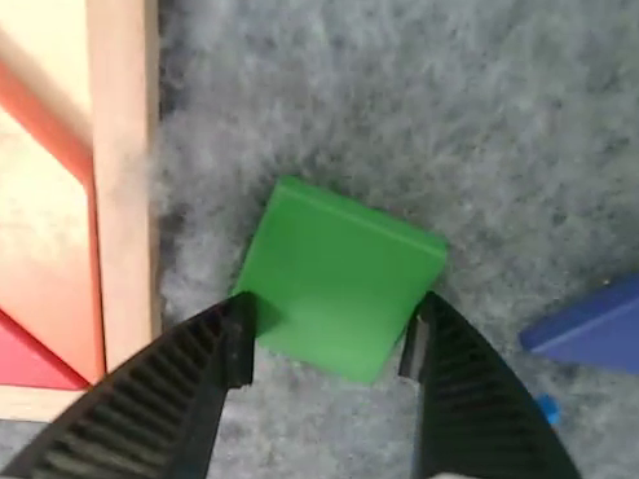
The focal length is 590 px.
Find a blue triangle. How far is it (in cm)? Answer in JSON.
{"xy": [622, 320], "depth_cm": 11.6}
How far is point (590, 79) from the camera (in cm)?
10.5
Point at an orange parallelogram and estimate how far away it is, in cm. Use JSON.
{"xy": [14, 205], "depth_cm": 11.1}
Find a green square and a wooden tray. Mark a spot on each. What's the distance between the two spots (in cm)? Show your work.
Green square: at (336, 273), depth ≈ 11.7 cm
Wooden tray: at (118, 101), depth ≈ 10.2 cm
Offset across the image ≈ 5.0 cm
Depth offset = 11.7 − 10.2 = 1.5 cm
Distance = √(offset across the image² + depth offset²) = √(5.0² + 1.5²) = 5.2 cm
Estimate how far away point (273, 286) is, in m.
0.120
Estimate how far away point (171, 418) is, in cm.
9.0
